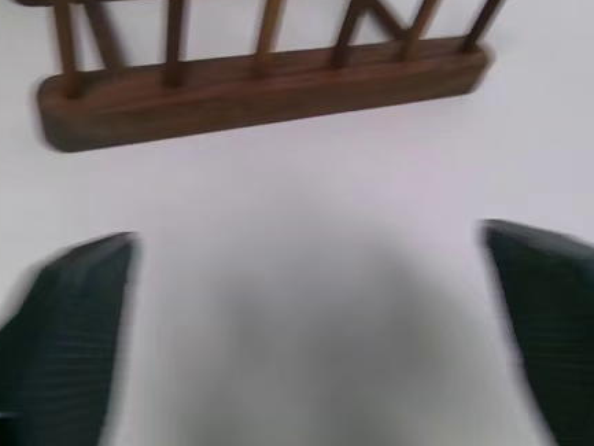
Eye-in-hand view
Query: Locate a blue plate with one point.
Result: I don't see the blue plate anywhere in the frame.
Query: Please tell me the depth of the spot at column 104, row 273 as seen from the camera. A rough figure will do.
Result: 0.08 m
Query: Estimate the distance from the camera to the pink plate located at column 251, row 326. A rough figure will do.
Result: There isn't a pink plate in this view.
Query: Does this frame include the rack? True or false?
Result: True
